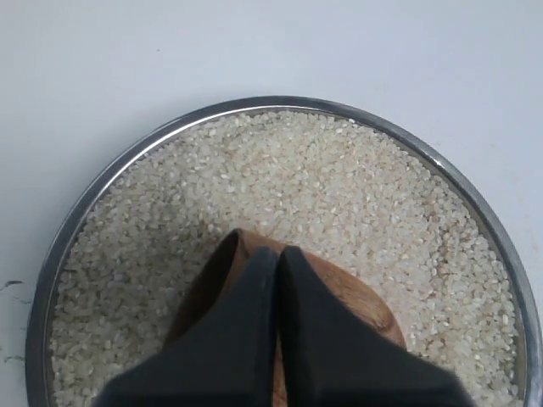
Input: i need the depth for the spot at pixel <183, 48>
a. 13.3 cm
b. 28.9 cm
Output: b
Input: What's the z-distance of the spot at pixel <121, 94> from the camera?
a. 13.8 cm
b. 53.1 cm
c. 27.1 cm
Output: c
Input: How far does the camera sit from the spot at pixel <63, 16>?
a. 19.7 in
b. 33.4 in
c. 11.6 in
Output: c
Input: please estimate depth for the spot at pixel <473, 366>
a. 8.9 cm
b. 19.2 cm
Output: b
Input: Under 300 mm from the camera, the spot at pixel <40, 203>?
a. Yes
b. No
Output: a
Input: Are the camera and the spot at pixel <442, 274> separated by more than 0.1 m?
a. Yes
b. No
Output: a
